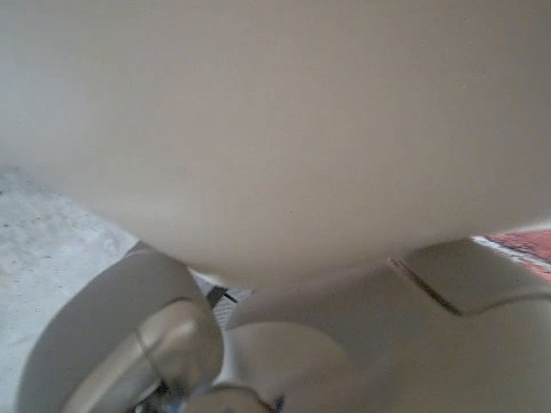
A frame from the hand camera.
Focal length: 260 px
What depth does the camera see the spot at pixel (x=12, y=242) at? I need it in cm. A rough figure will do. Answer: 56
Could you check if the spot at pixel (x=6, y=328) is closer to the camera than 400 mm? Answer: No
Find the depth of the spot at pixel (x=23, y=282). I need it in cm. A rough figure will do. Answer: 60
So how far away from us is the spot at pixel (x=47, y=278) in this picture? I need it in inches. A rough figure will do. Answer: 25
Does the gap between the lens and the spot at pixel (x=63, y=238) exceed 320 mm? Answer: Yes
